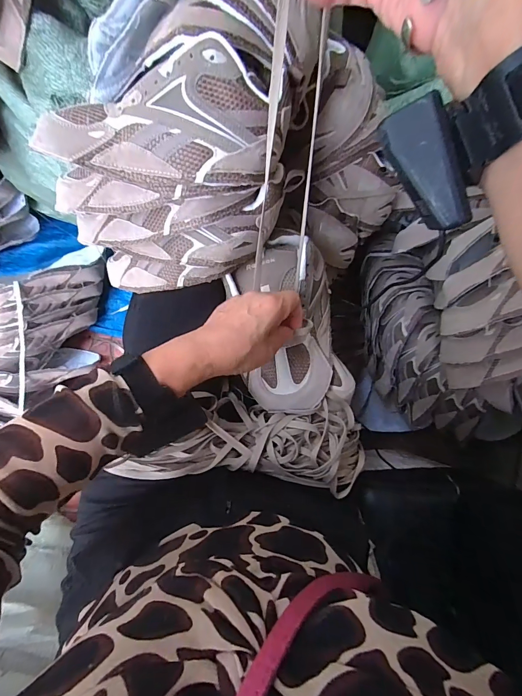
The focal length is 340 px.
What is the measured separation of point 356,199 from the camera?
497mm

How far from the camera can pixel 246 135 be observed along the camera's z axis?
10.97 inches

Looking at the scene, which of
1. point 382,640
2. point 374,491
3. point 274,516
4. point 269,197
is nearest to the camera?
point 382,640

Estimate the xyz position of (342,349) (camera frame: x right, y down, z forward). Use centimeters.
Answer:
(20.2, 0.4, 83.1)

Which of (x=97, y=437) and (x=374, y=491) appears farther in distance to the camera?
(x=374, y=491)

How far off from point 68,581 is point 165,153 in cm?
42.8

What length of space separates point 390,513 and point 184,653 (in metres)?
0.441

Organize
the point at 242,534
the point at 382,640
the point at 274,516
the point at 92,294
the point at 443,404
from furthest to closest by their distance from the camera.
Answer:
the point at 92,294, the point at 443,404, the point at 274,516, the point at 242,534, the point at 382,640

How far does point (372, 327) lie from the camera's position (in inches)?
25.47

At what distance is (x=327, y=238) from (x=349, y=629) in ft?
1.462

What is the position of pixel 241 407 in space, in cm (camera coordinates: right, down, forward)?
(-2.3, 7.2, 40.6)

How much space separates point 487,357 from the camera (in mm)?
438

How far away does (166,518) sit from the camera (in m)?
0.312

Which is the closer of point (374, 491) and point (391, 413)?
point (374, 491)

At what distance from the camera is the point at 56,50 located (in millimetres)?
383

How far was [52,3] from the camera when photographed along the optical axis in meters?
0.392

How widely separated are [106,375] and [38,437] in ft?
0.189

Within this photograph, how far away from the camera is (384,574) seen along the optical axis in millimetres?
476

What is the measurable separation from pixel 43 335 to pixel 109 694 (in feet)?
2.412

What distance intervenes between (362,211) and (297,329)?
10.10 inches

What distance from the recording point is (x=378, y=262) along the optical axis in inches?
25.17

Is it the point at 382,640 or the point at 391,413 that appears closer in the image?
the point at 382,640

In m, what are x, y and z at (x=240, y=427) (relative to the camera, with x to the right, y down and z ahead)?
(-0.024, 0.090, 0.383)
